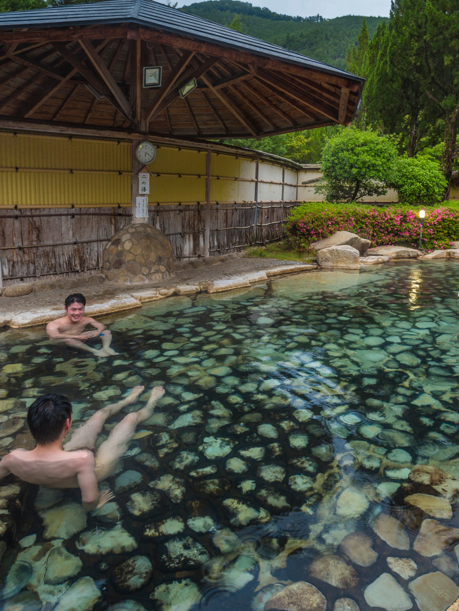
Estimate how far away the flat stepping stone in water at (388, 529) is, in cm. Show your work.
Endpoints: (374, 519), (409, 548)
Real size ≈ 26.2 cm
Apparent size = √((409 - 374)² + (548 - 519)²) = 45 px
Focal length ≈ 480 px
Depth = focal length · real size / apparent size = 480 · 26.2 / 45 = 279.5 cm
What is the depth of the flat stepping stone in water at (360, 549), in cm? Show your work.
Endpoints: (347, 534), (373, 563)
Real size ≈ 21.4 cm
Apparent size = √((373 - 347)² + (563 - 534)²) = 39 px
Depth = focal length · real size / apparent size = 480 · 21.4 / 39 = 263.4 cm
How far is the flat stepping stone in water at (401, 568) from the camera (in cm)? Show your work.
Endpoints: (388, 565), (417, 565)
Real size ≈ 15.4 cm
Apparent size = 417 - 388 = 29 px
Depth = focal length · real size / apparent size = 480 · 15.4 / 29 = 254.9 cm
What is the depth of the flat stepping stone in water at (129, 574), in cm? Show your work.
Endpoints: (115, 587), (150, 562)
Real size ≈ 22.2 cm
Apparent size = √((150 - 115)² + (587 - 562)²) = 43 px
Depth = focal length · real size / apparent size = 480 · 22.2 / 43 = 247.8 cm
